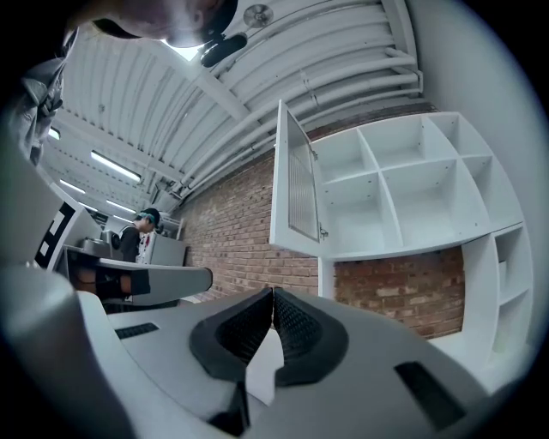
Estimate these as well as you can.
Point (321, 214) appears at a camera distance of 0.527 m.
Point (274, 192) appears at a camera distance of 0.280 m.
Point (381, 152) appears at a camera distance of 0.629 m.
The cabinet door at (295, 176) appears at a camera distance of 0.380 m.
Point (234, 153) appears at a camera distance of 1.501 m.
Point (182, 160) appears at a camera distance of 1.978 m.
